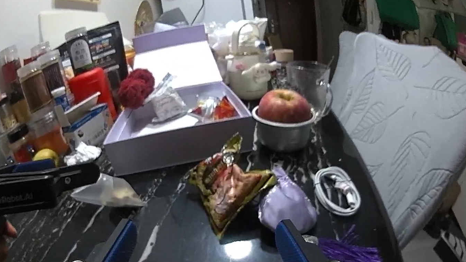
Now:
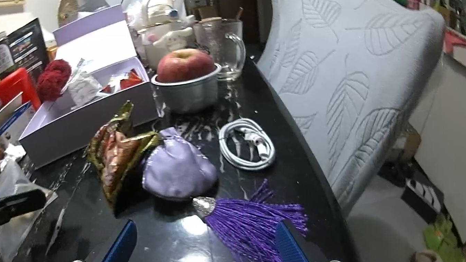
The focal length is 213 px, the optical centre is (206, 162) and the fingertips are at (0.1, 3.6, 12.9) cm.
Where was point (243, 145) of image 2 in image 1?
[332, 191]
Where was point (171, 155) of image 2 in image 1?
[287, 196]
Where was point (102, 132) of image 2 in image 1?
[216, 161]
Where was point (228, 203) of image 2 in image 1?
[327, 243]
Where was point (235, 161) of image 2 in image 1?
[329, 206]
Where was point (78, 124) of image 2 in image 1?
[173, 142]
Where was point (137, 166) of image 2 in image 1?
[252, 199]
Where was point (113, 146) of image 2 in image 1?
[229, 177]
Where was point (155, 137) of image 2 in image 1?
[273, 176]
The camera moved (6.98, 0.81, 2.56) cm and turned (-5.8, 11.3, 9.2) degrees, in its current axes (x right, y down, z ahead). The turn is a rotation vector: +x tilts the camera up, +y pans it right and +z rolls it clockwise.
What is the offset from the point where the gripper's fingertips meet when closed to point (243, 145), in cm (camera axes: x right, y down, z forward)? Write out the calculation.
Same point in image 1: (332, 191)
Lens distortion: too large to triangulate
Depth by eye ≈ 22.9 cm
Right of the camera = (x - centre x) · depth / focal length = (243 - 206) · 22.9 / 213 = 4.0 cm
Down from the camera = (y - centre y) · depth / focal length = (145 - 162) · 22.9 / 213 = -1.8 cm
From the fingertips = (right, down, depth) - fingertips = (4.0, -1.8, 22.9) - (0.1, 3.6, 12.9) = (3.9, -5.4, 10.0) cm
Between the fingers? no
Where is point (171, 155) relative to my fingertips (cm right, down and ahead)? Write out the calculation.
Same point in image 1: (287, 196)
Lens distortion: too large to triangulate
Depth by eye ≈ 17.4 cm
Right of the camera = (x - centre x) · depth / focal length = (171 - 206) · 17.4 / 213 = -2.9 cm
Down from the camera = (y - centre y) · depth / focal length = (155 - 162) · 17.4 / 213 = -0.6 cm
From the fingertips = (right, down, depth) - fingertips = (-2.9, -0.6, 17.4) - (0.1, 3.6, 12.9) = (-3.0, -4.2, 4.5) cm
Between the fingers? no
